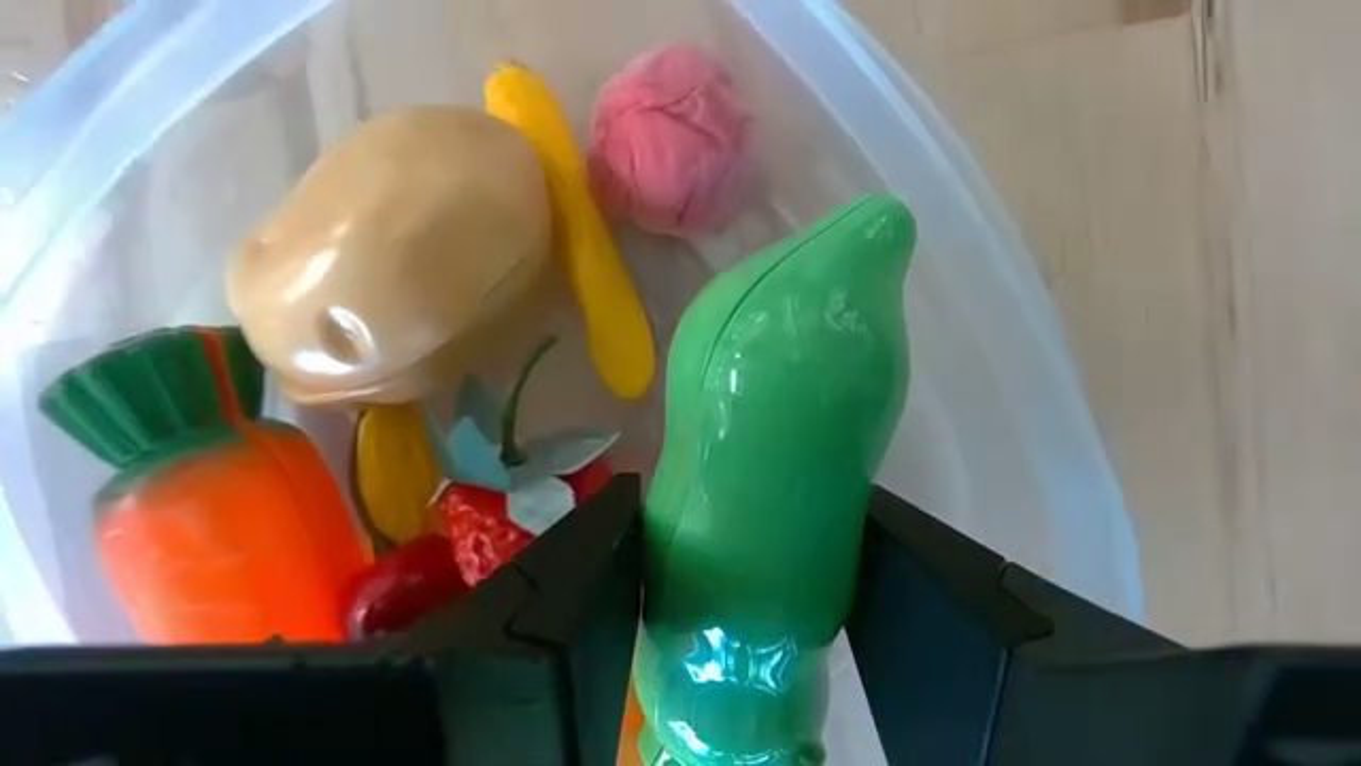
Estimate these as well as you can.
> Does the pink ball have a width above 1.7cm?
yep
> The green pod stays put while the pink ball is moved to it. Is that move closer to the camera or farther from the camera?
closer
> When the pink ball is moved to the green pod, is the motion up or down in the image?
down
